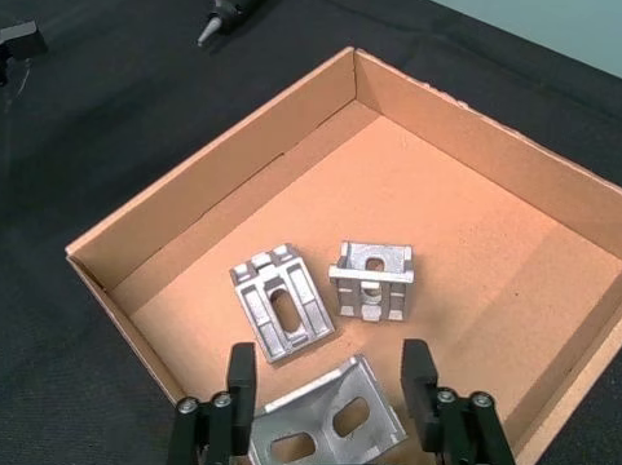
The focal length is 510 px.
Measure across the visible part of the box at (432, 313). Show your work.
Real size ~ 20.3 cm
Endpoints: (171, 173), (583, 394)
Size in pixels = sqrt((583 - 171)**2 + (394 - 173)**2) = 468 px
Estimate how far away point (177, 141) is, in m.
0.338
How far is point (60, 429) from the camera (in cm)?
23.0
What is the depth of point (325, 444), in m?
0.197
